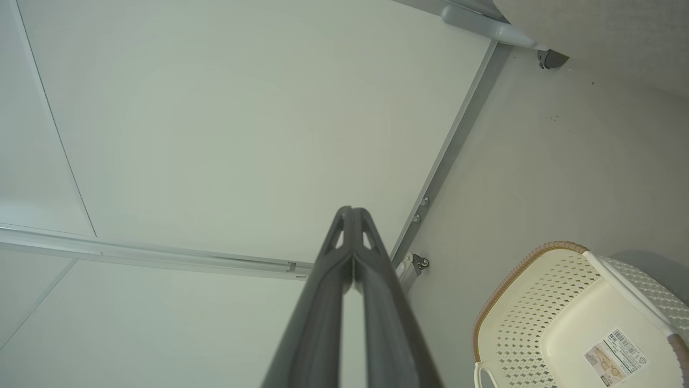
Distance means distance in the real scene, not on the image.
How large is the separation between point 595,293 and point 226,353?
86.9cm

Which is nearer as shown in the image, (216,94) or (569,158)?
(569,158)

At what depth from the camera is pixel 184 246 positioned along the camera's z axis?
101.5 cm

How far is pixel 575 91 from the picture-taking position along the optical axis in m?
0.521

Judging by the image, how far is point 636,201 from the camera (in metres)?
0.398

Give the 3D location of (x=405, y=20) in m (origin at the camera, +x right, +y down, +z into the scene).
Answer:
(0.157, -0.436, 0.655)

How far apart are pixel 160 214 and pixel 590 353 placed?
46.98 inches

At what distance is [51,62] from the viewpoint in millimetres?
631

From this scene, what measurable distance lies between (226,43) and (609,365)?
100.5 centimetres

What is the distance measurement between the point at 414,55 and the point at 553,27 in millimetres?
470

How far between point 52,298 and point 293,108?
920 millimetres

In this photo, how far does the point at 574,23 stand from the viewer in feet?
0.783

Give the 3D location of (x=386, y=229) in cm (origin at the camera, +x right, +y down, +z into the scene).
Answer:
(17.0, 14.3, 104.6)

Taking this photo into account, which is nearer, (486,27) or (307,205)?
(486,27)

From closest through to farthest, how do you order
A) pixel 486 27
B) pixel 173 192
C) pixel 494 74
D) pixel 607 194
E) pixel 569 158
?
pixel 607 194
pixel 569 158
pixel 486 27
pixel 494 74
pixel 173 192

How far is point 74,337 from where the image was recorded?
67.9 centimetres

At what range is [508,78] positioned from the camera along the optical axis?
0.709 metres

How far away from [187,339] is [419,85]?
3.256 ft

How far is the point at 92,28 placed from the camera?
60.5cm

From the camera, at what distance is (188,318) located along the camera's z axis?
79.9 cm

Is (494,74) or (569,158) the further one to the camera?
(494,74)

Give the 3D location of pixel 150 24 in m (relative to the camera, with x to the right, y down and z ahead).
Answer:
(-0.469, -0.410, 0.617)

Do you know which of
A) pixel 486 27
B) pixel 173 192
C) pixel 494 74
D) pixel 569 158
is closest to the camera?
pixel 569 158
